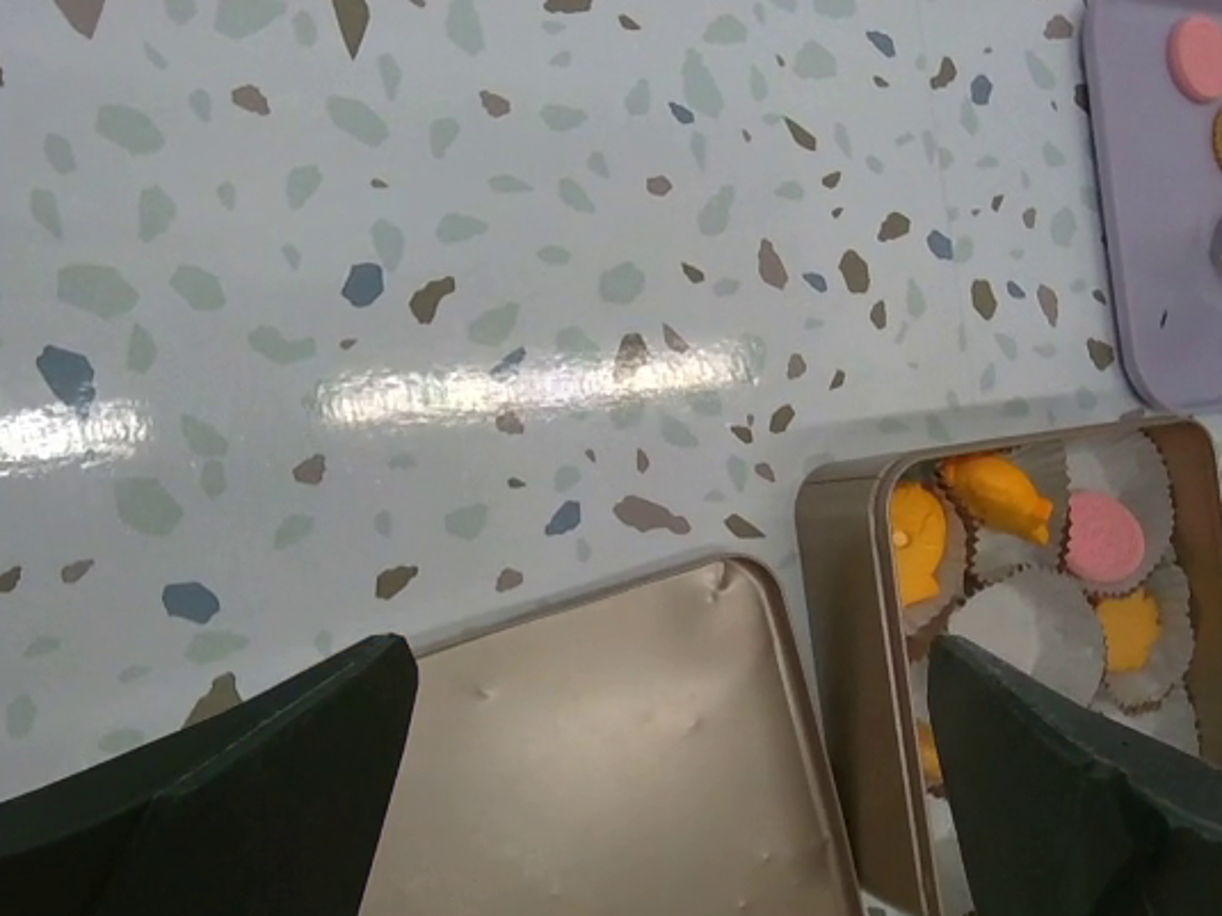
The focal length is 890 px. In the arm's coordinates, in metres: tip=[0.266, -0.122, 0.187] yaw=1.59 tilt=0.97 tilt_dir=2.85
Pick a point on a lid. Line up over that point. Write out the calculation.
Lid: at (613, 864)
Going straight down, the gripper lands at: (479, 605)
Error right in the image ≈ 0.050 m
Error up in the image ≈ -0.095 m
Image right, in the arm's axes = (cos(yaw), sin(yaw)) = (cos(1.59), sin(1.59)) = (-0.019, 1.000)
Image up, in the arm's axes = (-sin(yaw), cos(yaw)) = (-1.000, -0.019)
Move = error right · image right + error up · image up = 0.050 · (-0.019, 1.000) + (-0.095) · (-1.000, -0.019) = (0.094, 0.052) m
Goal = tip + move = (0.266, -0.122) + (0.094, 0.052) = (0.360, -0.070) m
Length of the move = √(0.094² + 0.052²) = 0.107 m
Lined up before the move (within 0.02 m)? 0.107 ≥ 0.02, so no
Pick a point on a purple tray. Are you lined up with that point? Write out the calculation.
Purple tray: at (1207, 343)
Going straight down, the gripper lands at: (479, 605)
Error right in the image ≈ 0.378 m
Error up in the image ≈ 0.131 m
Image right, in the arm's axes = (cos(yaw), sin(yaw)) = (cos(1.59), sin(1.59)) = (-0.019, 1.000)
Image up, in the arm's axes = (-sin(yaw), cos(yaw)) = (-1.000, -0.019)
Move = error right · image right + error up · image up = 0.378 · (-0.019, 1.000) + 0.131 · (-1.000, -0.019) = (-0.138, 0.376) m
Goal = tip + move = (0.266, -0.122) + (-0.138, 0.376) = (0.128, 0.254) m
Length of the move = √((-0.138)² + 0.376²) = 0.401 m
Lined up (within 0.02 m)? 0.401 ≥ 0.02, so no
